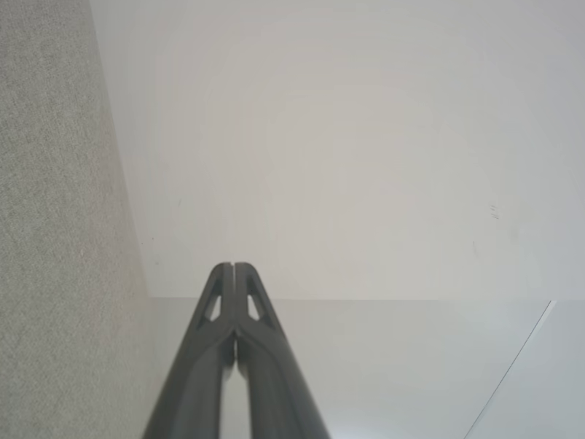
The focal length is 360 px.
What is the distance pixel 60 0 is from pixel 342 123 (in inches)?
13.55

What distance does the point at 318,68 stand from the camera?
1.447ft

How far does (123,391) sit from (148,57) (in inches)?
14.95

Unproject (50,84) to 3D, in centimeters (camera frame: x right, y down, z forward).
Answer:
(-15.8, -8.9, 21.0)

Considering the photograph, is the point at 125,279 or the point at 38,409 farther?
the point at 125,279

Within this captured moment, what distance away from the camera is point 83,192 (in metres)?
0.25

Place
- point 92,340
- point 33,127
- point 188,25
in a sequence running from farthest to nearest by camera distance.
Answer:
point 188,25
point 92,340
point 33,127

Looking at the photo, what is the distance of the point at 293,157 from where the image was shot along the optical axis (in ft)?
1.63

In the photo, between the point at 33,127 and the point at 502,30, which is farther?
the point at 502,30

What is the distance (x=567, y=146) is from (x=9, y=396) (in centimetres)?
60.7

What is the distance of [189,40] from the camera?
410mm

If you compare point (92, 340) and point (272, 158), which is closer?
point (92, 340)

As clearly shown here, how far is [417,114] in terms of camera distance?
48.3 cm

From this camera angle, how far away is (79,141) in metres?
0.25

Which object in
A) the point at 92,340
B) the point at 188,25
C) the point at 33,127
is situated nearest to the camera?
the point at 33,127

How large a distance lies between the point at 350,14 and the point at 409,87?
0.381 feet

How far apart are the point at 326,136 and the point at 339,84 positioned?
0.220 ft

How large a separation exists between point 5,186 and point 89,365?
0.16 meters

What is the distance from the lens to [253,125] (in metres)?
0.46

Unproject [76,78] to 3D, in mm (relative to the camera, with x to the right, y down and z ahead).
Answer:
(-165, -109, 248)

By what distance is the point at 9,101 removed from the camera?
16.8 centimetres

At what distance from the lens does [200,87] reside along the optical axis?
17.10 inches

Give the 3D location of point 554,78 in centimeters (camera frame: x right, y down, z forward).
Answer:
(28.0, -15.2, 41.4)
